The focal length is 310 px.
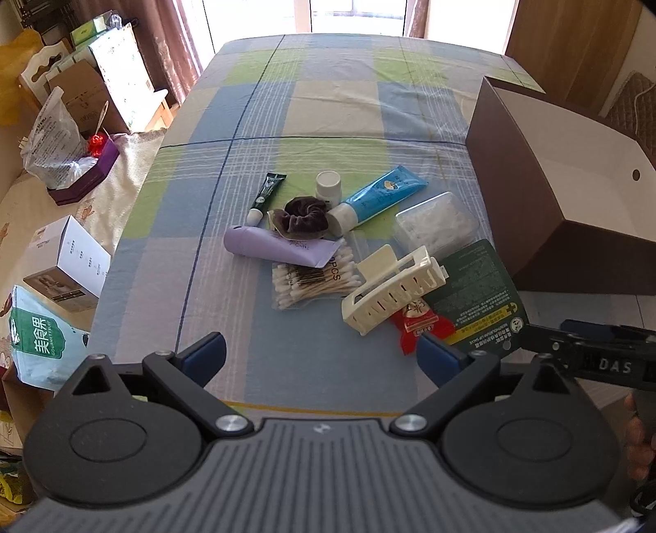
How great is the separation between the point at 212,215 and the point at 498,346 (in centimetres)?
32.6

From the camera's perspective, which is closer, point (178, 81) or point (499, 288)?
point (499, 288)

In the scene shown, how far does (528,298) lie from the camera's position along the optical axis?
272 millimetres

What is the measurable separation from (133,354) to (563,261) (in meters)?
0.422

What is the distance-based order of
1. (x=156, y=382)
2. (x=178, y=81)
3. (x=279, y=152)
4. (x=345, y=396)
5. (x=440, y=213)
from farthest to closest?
(x=178, y=81) → (x=279, y=152) → (x=440, y=213) → (x=345, y=396) → (x=156, y=382)

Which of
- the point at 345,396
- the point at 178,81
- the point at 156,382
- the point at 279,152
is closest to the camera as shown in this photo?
the point at 156,382

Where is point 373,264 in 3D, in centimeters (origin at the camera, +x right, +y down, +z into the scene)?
(4.4, 0.2, 26.2)

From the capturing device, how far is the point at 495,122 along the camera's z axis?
286 mm

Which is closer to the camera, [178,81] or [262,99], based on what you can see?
[262,99]

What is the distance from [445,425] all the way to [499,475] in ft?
0.073

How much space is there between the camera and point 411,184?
0.344 m

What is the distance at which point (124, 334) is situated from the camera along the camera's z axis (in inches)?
10.26

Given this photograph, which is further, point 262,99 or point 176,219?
point 262,99

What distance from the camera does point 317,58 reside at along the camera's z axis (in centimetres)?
53.6

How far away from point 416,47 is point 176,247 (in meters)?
0.686

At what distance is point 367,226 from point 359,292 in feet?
0.298

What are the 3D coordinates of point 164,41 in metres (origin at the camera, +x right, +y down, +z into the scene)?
(-0.789, -1.104, 1.074)

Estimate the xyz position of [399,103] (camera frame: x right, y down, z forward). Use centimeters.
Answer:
(12.8, -26.3, 44.5)

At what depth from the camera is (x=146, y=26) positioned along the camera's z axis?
977 mm

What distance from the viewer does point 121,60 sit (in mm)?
813

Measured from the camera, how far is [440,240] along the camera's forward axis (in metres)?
0.283

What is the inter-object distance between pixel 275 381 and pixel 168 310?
0.429ft

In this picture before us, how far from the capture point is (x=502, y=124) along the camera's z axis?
270 millimetres
